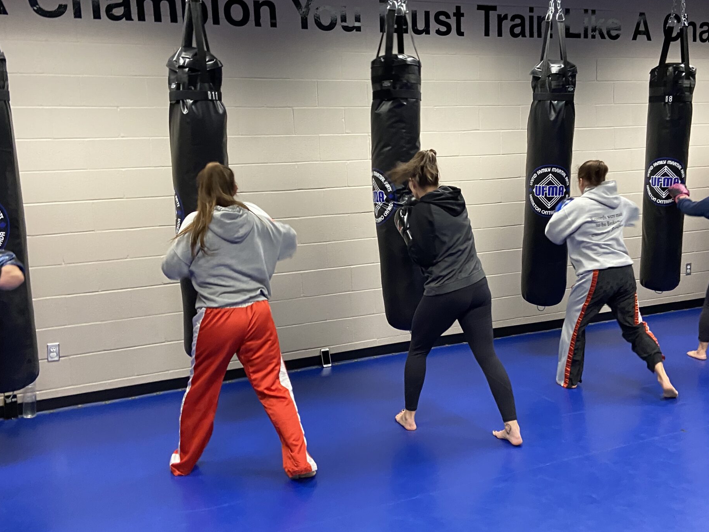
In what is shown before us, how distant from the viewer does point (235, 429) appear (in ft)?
12.6

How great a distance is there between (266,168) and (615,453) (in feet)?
8.84

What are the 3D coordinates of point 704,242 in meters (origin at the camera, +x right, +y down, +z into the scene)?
(3.22, -0.22, 6.23)

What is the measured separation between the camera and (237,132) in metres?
4.42

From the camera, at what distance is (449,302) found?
332 cm

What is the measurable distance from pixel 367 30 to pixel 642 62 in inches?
99.3

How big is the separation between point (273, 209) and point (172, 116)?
132 centimetres

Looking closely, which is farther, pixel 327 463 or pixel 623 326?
pixel 623 326

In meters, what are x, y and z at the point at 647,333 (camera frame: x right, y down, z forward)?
(1.75, 0.40, 4.06)

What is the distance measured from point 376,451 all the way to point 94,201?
223cm

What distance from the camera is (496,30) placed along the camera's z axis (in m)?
5.10

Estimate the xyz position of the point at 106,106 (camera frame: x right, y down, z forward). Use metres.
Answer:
(-1.47, -0.95, 4.11)

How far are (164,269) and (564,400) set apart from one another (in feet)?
7.80

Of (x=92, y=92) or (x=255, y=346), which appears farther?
(x=92, y=92)

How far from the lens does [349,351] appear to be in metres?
4.96

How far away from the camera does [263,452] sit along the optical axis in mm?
3523

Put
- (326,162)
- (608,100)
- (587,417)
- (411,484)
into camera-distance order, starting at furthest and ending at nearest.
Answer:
(608,100) > (326,162) > (587,417) > (411,484)

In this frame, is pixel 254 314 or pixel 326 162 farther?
pixel 326 162

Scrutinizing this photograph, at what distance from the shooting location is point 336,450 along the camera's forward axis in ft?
11.5

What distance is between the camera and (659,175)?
14.5 ft

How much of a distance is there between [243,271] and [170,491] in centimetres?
104

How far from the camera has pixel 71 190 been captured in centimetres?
410

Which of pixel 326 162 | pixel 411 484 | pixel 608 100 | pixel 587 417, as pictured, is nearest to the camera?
pixel 411 484
